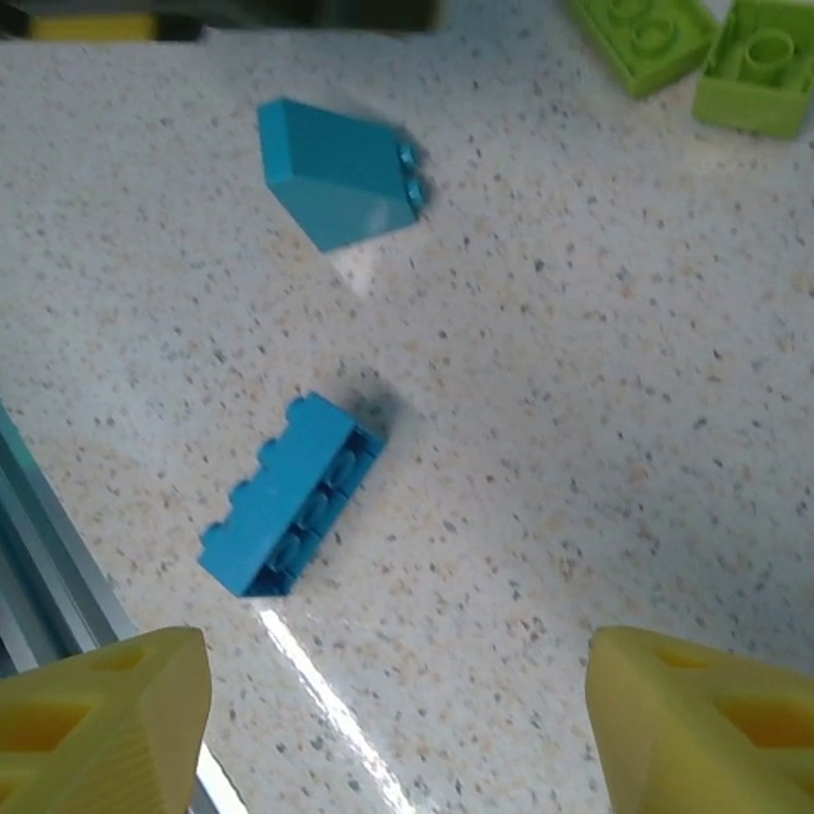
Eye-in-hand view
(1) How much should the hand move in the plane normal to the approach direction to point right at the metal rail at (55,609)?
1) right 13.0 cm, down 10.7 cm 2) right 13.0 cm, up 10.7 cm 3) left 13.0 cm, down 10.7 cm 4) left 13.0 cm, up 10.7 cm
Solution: 3)
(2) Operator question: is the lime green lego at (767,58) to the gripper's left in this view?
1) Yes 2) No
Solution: 2)
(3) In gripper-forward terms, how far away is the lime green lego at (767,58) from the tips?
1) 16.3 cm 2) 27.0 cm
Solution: 1)
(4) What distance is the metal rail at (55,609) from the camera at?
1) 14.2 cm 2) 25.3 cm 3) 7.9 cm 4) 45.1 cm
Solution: 2)
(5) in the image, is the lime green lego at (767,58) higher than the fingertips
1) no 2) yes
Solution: 2)
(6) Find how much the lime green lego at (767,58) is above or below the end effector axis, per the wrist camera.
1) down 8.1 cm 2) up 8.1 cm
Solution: 2)
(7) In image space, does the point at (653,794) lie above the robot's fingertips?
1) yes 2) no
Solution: 2)
